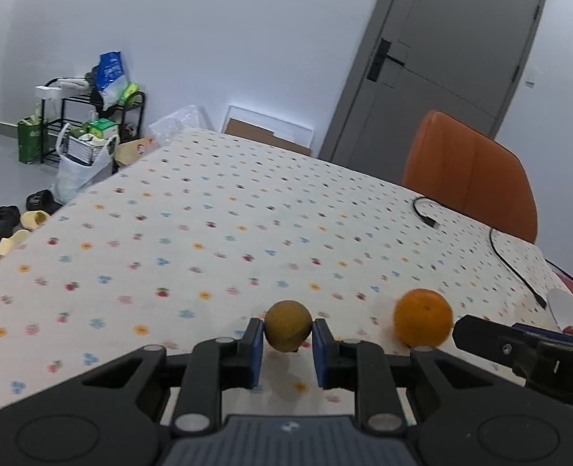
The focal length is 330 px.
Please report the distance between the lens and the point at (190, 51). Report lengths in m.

1.44 meters.

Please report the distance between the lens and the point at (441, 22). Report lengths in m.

1.26 meters.

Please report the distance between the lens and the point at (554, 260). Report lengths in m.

0.94 meters.

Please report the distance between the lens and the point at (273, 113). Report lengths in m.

1.59 meters.

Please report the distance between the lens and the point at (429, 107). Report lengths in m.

1.49 meters.

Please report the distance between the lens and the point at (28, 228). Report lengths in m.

1.08 meters.

